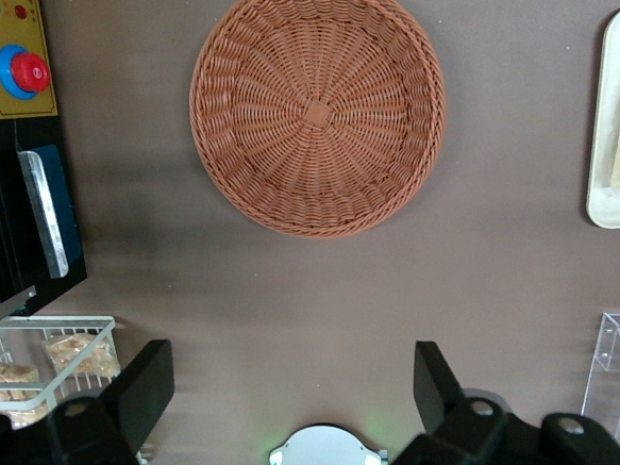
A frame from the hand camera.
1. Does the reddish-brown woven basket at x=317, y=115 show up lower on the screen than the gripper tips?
No.
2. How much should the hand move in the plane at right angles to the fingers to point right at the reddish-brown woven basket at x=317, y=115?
Right by 0.002 m / up by 0.116 m.
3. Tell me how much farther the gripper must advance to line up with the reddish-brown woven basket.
0.368 m.
